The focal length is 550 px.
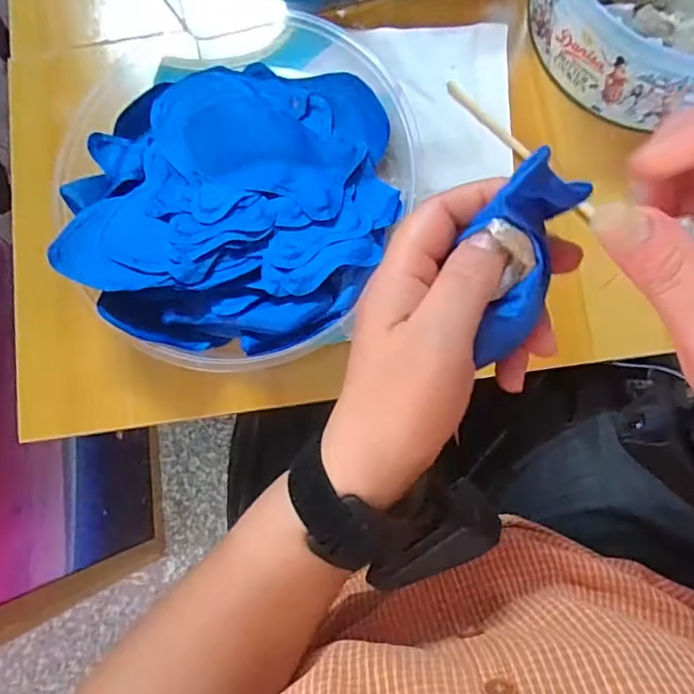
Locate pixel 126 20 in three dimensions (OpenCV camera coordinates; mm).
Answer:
(-175, -259, 441)

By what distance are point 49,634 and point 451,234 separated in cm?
89.8

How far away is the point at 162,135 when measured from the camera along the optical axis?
1.225ft

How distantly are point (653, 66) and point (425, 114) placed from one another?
142mm

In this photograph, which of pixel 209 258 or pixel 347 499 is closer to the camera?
pixel 347 499

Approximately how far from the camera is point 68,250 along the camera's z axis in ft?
1.103

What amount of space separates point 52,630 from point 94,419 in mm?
642

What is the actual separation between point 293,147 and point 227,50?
0.135 m

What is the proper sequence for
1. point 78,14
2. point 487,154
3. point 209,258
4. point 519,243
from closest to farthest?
point 519,243
point 209,258
point 487,154
point 78,14

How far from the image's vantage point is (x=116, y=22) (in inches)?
17.31

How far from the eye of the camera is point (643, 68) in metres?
0.332

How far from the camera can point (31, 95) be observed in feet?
1.381

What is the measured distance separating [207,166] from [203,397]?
0.154m

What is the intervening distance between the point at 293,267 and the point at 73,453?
43.9 centimetres

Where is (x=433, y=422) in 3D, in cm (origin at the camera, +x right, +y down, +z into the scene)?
(3.5, 3.0, 22.1)

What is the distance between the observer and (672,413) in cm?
25.4

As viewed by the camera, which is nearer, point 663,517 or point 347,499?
point 347,499

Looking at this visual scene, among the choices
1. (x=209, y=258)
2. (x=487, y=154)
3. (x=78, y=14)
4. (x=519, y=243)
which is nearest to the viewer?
(x=519, y=243)

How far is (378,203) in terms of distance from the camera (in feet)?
1.162

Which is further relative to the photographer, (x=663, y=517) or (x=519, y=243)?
(x=663, y=517)

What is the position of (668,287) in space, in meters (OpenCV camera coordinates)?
(0.113, -0.021, 0.191)

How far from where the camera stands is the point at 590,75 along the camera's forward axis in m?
0.362

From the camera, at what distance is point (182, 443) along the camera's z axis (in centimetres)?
85.9
